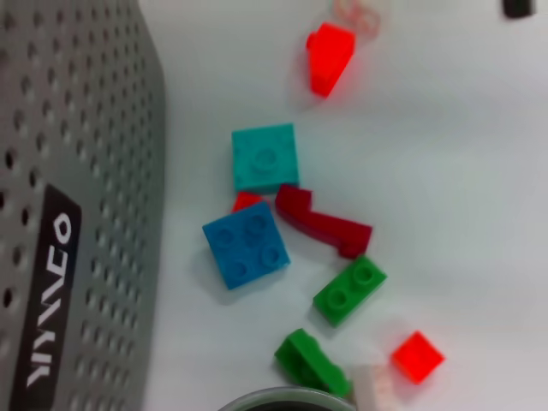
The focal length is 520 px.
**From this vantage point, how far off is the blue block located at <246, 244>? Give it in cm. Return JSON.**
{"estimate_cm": 23}

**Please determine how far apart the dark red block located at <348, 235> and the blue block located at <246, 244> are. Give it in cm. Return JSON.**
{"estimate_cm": 5}

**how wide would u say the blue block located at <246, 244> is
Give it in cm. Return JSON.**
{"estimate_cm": 3}

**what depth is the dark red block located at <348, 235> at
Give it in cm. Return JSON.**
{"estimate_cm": 23}

